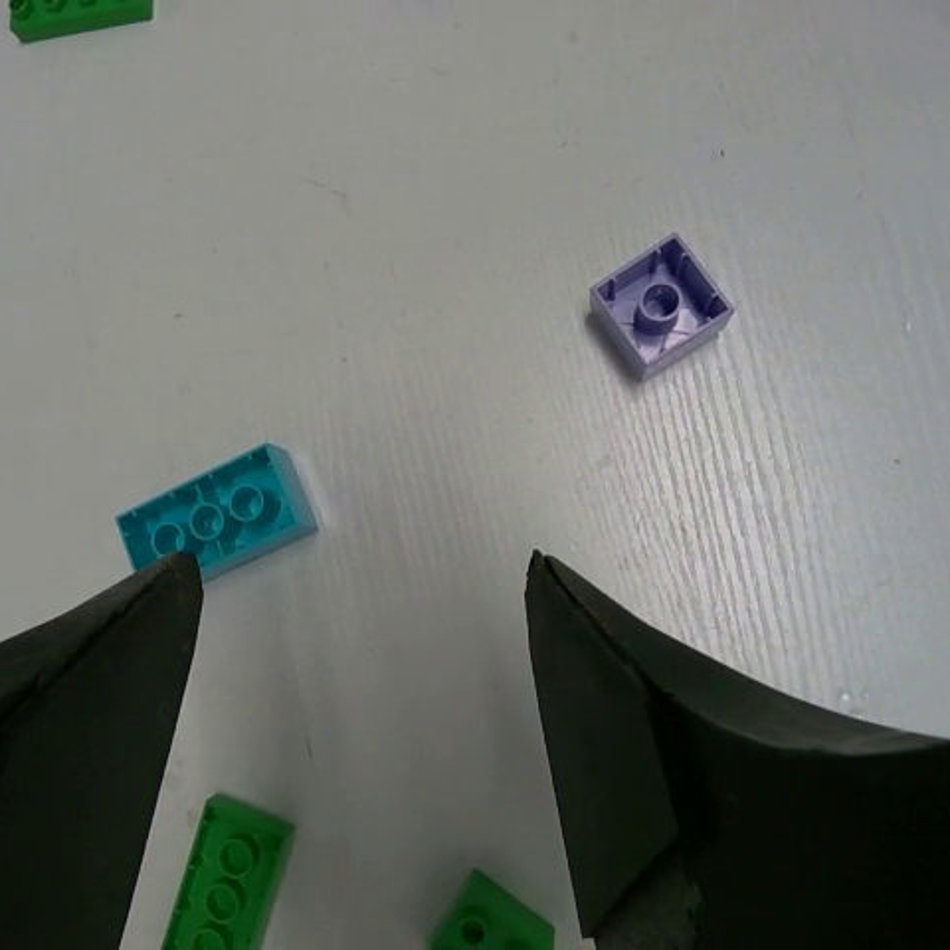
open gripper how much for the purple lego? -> Looks like 35mm.
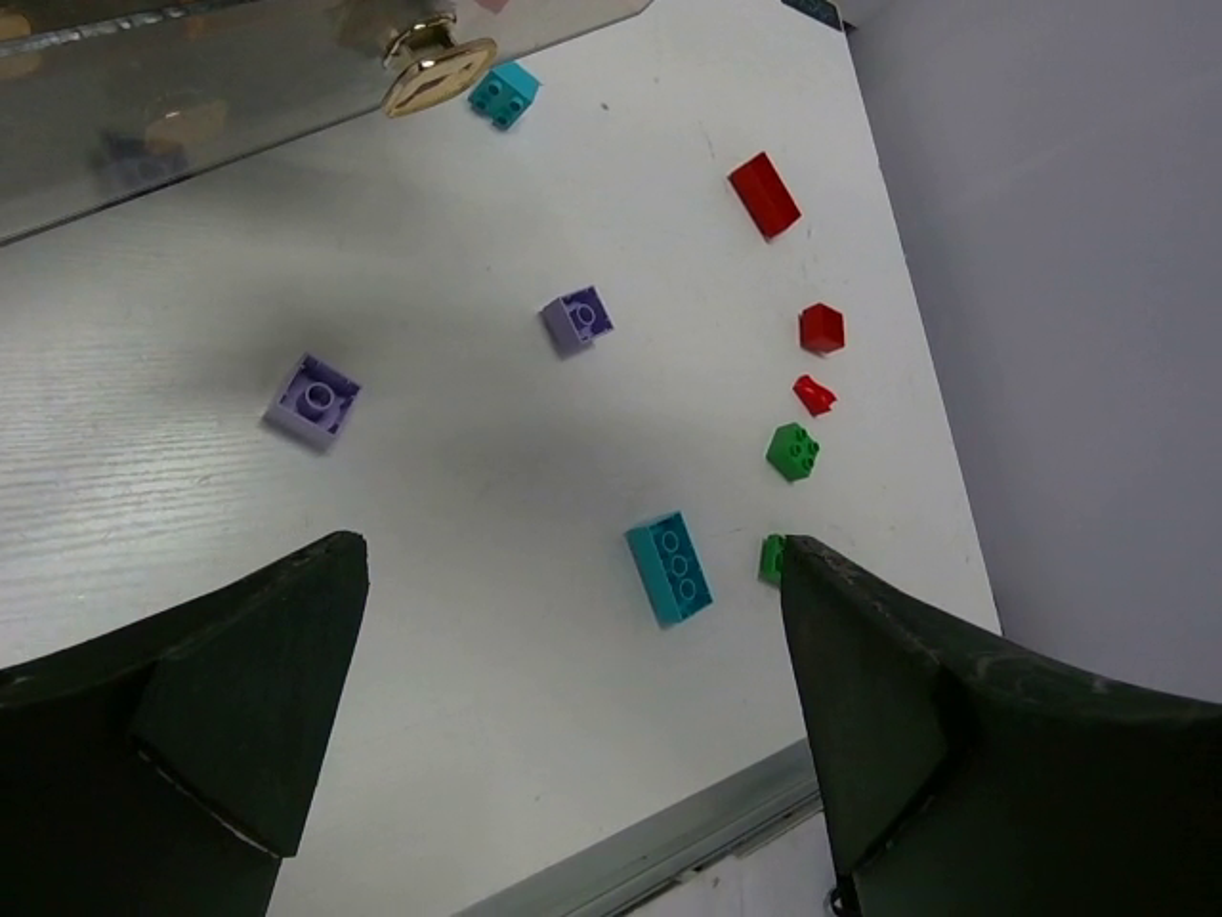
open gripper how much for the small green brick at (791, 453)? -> Looks like 38mm.
